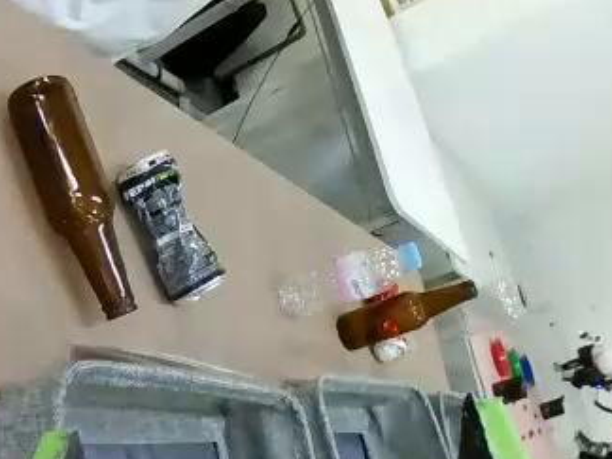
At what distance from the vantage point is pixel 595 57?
2.525 meters

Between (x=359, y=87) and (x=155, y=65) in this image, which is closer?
(x=359, y=87)

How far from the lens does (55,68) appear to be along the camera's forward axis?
0.585m

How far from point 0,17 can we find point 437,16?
7.372ft

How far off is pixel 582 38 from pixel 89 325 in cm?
243.3

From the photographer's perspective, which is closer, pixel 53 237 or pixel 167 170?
pixel 53 237

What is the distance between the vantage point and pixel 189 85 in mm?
2919

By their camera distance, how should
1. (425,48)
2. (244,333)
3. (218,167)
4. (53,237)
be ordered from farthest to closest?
(425,48), (218,167), (244,333), (53,237)

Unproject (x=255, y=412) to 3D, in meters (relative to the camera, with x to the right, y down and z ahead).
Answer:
(-0.042, 0.160, 0.584)

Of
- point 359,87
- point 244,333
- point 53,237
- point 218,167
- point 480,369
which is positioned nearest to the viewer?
point 53,237

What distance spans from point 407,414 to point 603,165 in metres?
2.729

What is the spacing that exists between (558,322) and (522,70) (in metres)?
1.329

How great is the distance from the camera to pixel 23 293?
458mm

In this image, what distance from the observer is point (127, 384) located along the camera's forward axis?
0.425 m

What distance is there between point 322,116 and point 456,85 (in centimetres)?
56.7

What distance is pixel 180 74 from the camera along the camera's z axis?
2.903 metres

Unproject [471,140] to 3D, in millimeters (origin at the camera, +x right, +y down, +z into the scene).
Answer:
(725, -387, 2926)

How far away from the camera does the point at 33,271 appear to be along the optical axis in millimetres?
473

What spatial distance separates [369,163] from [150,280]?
3.704 feet

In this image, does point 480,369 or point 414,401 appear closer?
point 414,401

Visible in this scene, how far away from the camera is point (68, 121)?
0.501m

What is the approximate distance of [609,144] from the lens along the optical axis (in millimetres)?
3020

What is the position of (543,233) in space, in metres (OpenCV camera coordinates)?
(1.242, 0.014, 3.448)
